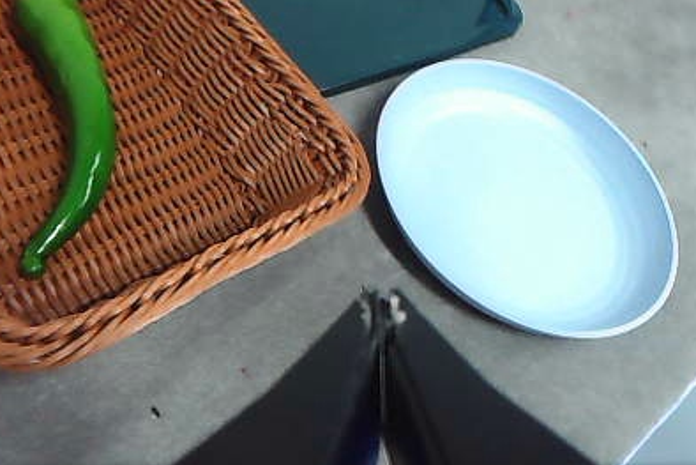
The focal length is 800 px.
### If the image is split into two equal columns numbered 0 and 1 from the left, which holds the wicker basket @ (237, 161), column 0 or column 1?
column 0

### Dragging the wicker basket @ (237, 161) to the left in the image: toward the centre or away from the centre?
away from the centre

